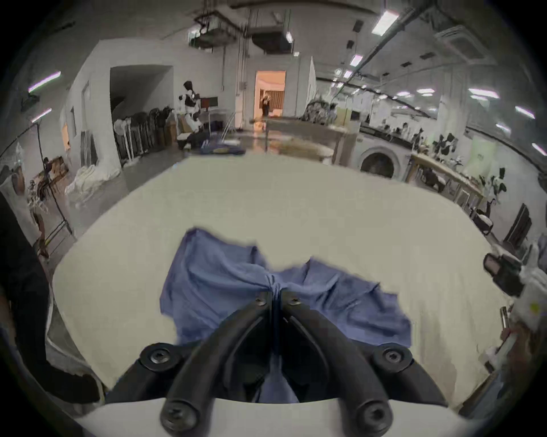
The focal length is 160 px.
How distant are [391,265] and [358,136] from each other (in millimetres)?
1237

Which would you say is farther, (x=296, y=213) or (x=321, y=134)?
(x=321, y=134)

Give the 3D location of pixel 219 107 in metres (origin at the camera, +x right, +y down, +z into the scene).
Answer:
(-1.939, -3.984, 4.674)

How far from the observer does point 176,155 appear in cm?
281.6

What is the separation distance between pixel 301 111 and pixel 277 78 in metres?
1.621

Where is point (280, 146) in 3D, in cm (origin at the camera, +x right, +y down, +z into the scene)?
(7.2, -79.1, 165.8)

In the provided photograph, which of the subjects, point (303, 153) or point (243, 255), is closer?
point (243, 255)

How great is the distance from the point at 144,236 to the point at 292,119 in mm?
1715

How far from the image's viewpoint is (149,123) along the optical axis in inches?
114.15

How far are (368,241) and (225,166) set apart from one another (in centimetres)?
63.0

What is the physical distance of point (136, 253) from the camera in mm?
283

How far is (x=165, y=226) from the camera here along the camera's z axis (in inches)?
14.25

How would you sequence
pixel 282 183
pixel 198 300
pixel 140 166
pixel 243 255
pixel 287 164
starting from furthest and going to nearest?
1. pixel 140 166
2. pixel 287 164
3. pixel 282 183
4. pixel 243 255
5. pixel 198 300

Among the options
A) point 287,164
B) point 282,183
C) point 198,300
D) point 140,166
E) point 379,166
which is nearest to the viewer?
point 198,300

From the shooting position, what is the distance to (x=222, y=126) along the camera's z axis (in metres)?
4.693

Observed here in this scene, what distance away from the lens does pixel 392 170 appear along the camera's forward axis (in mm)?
1240

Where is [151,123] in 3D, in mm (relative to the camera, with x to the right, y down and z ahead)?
(-3184, -2496, 2926)

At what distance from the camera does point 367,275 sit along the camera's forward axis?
30.8cm

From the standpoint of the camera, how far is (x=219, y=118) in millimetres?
4531

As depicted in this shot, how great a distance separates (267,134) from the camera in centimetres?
159.6

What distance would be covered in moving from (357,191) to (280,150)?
112.3 cm

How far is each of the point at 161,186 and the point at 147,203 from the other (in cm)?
11.6

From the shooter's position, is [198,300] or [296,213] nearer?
[198,300]
